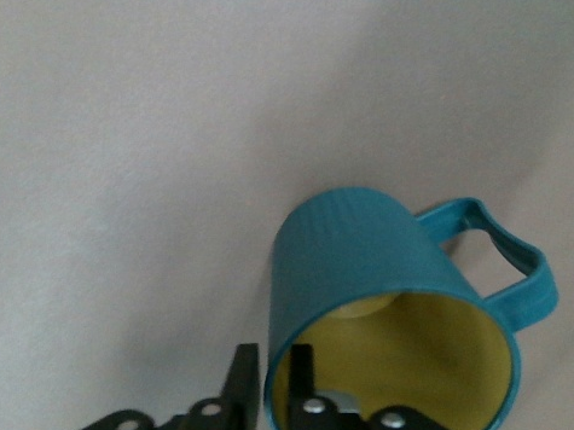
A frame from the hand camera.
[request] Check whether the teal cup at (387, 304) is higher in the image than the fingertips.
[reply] Yes.
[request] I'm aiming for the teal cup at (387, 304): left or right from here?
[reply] Right, I think.
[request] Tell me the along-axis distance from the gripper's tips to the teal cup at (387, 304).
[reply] Close to 0.067 meters.
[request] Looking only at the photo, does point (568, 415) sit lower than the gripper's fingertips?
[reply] Yes.
